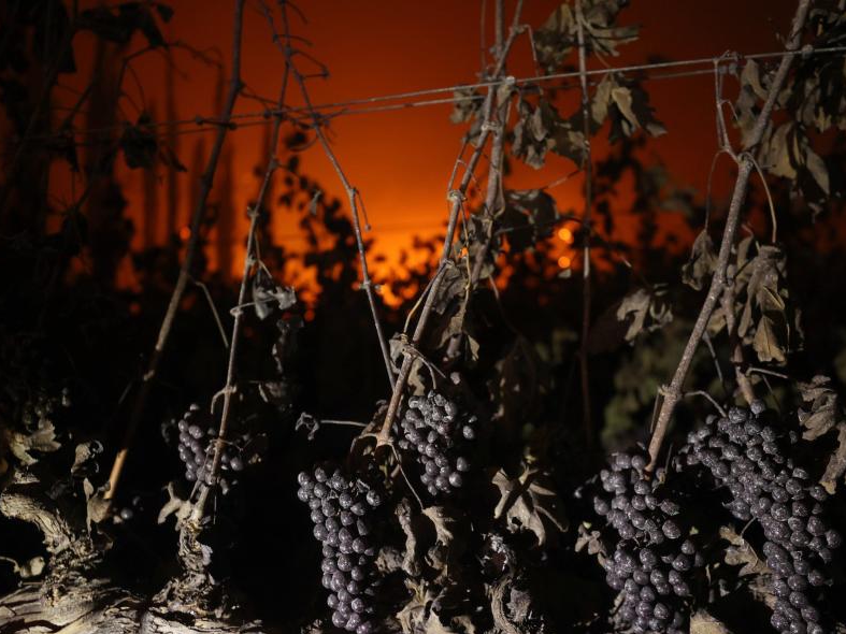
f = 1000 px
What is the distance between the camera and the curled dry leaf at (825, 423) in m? 0.749 m.
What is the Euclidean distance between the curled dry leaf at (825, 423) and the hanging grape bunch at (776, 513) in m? 0.076 m.
